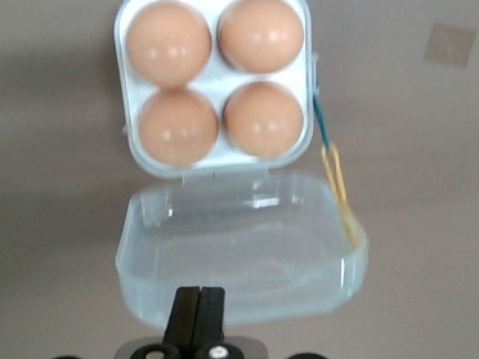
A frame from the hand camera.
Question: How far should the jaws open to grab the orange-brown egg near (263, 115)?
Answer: About 1.6 inches

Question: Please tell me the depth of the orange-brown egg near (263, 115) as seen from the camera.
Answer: About 9.9 inches

